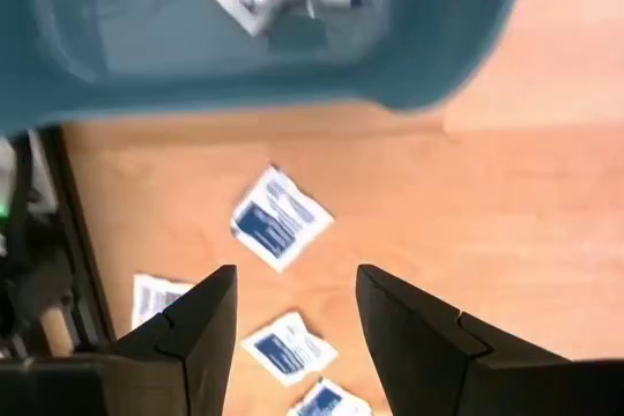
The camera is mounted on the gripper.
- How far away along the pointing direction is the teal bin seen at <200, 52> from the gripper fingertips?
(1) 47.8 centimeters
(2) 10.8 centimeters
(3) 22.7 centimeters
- (2) 10.8 centimeters
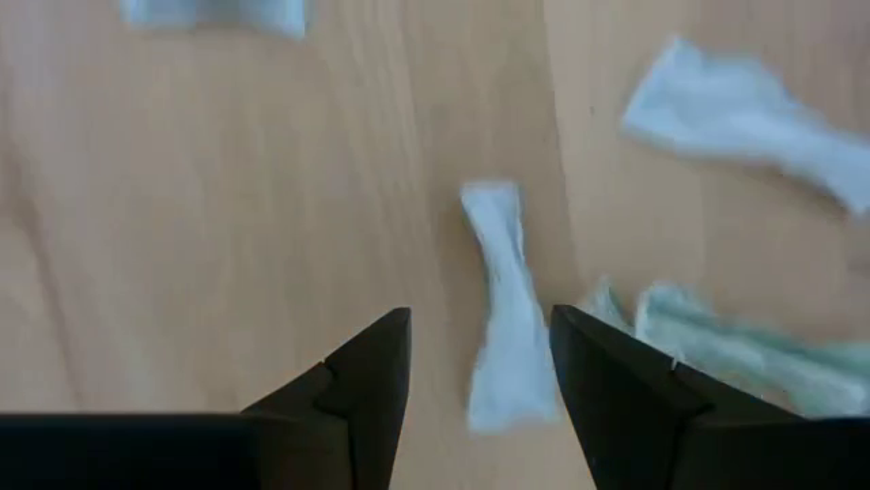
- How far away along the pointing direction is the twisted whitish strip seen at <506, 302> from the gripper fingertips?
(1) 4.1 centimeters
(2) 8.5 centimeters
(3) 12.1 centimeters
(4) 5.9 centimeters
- (1) 4.1 centimeters
